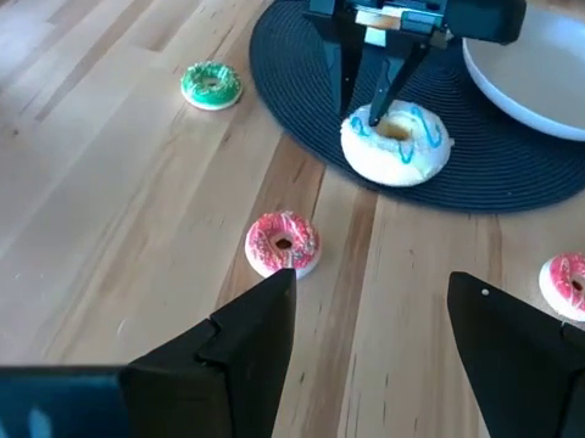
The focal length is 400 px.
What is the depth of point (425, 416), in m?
0.226
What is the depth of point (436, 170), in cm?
30.8
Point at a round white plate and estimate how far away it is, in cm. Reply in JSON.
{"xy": [566, 79], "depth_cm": 42.4}
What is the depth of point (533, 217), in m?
0.320
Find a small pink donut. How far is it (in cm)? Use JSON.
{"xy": [577, 286], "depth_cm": 27.2}
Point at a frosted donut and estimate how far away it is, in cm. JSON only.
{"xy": [397, 152], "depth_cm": 29.4}
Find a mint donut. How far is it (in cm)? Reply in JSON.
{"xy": [211, 85], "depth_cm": 33.1}
